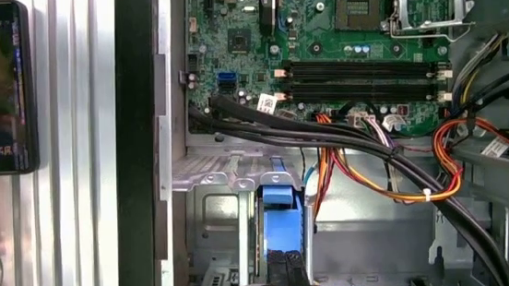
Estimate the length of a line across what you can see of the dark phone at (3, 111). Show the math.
True size ≈ 16.5 cm
Endpoints: (3, 0), (3, 173)
Size in the image = 173 − 0 = 173 px
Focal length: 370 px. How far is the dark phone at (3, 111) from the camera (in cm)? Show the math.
Depth = focal length × true size / size in the image = 370 × 16.5 / 173 = 35.3 cm
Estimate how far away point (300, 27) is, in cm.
33.8
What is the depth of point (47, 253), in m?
0.361
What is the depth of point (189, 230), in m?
0.356
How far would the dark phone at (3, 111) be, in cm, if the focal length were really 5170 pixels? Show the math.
Depth = focal length × true size / size in the image = 5170 × 16.5 / 173 = 493.1 cm
